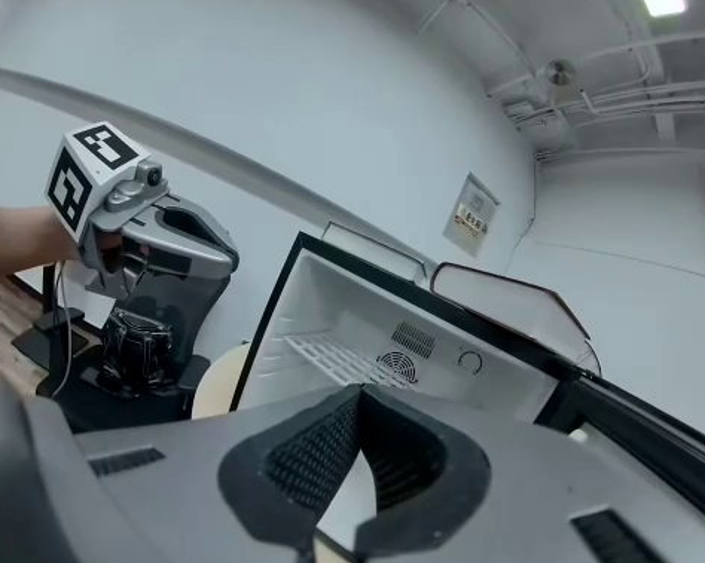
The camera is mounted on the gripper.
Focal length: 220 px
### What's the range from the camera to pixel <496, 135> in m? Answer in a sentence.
Its depth is about 1.47 metres.

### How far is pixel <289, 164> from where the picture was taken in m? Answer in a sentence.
I'd say 1.13 metres.

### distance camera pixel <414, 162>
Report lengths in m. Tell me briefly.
1.33 metres or so.

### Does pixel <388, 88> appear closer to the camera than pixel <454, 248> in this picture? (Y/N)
Y.

